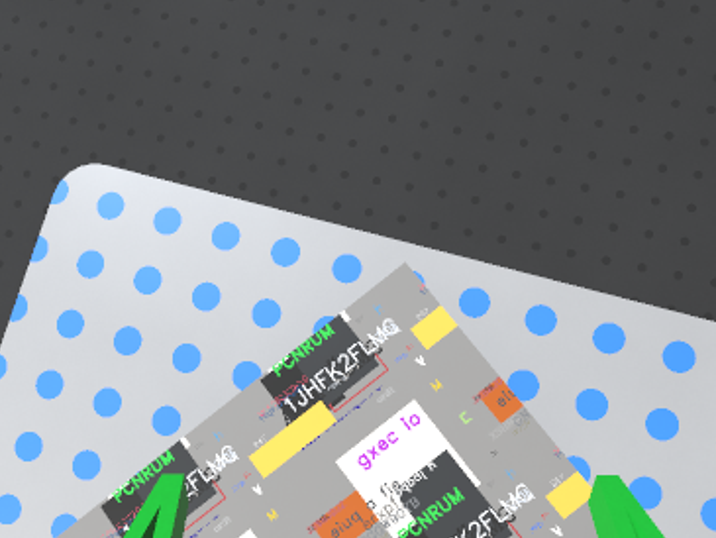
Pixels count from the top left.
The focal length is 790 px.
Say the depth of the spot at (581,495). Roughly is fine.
Approx. 7 in

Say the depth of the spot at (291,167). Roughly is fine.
Approx. 9 in

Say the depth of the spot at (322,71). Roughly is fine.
Approx. 9 in

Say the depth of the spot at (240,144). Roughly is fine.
Approx. 9 in

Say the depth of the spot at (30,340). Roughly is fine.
Approx. 9 in

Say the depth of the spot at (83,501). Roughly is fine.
Approx. 8 in

